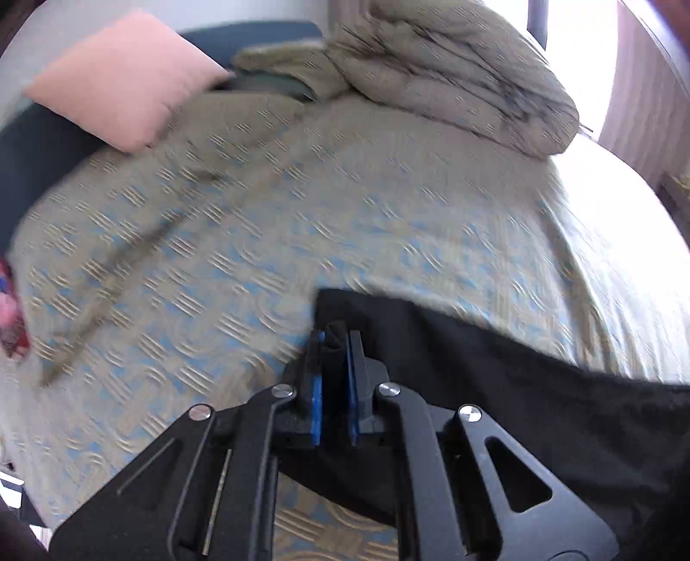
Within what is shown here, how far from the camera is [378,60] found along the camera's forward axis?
559 mm

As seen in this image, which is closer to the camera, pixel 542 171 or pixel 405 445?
pixel 405 445

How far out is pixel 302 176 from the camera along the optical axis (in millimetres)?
380

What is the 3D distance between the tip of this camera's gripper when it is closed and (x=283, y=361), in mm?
94

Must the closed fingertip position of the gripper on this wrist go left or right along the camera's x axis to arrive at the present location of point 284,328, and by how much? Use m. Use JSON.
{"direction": "left", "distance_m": 0.043}

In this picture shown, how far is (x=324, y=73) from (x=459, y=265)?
0.656 m

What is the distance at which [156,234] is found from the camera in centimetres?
29.7

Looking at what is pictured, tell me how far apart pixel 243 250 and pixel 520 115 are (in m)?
0.659

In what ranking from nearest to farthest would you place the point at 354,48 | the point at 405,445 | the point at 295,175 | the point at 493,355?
the point at 405,445, the point at 493,355, the point at 295,175, the point at 354,48

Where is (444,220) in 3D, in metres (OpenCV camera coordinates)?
(0.145, -0.070, 0.317)

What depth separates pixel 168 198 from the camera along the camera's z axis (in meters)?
0.321

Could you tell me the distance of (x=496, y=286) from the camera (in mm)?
249

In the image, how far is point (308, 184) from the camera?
368 mm

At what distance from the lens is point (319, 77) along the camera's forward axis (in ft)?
1.914

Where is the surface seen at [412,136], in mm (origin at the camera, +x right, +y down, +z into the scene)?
(164, -285, 477)

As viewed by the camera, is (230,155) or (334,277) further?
(230,155)

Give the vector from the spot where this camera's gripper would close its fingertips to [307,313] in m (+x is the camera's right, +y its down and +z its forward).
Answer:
(-0.023, 0.001, 0.106)

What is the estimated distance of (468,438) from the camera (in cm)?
5.3

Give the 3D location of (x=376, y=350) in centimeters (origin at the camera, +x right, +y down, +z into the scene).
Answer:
(3.4, 6.1, 20.3)

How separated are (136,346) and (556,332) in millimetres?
446

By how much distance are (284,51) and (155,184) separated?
60.4 cm

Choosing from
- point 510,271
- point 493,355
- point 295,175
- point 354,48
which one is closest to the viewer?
point 493,355

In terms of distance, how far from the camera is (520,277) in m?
0.257

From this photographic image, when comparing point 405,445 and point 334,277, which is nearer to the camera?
point 405,445

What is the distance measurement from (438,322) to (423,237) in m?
0.118

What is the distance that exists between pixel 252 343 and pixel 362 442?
0.560 ft

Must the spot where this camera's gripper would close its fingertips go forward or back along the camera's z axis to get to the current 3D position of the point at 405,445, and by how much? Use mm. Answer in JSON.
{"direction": "back", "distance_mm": 77}
